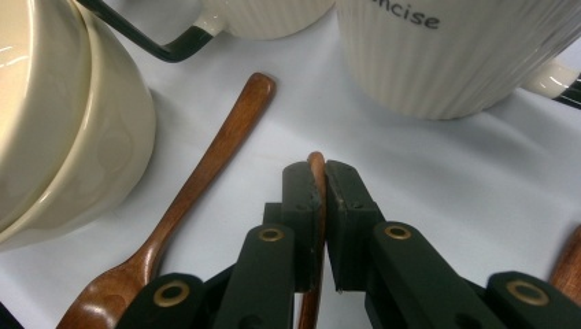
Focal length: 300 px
please estimate depth for the white table at (480, 185)
Use mm.
129 millimeters

what depth is the stacked bowls at (62, 129) at
Use mm.
94 millimeters

Estimate the camera's range to the point at (126, 17). Use mm.
192 millimeters

Give me the difference in range between the thin wooden spoon handle at (315, 167) and the mug at (452, 47), the first being farther. Use mm.
24 millimeters

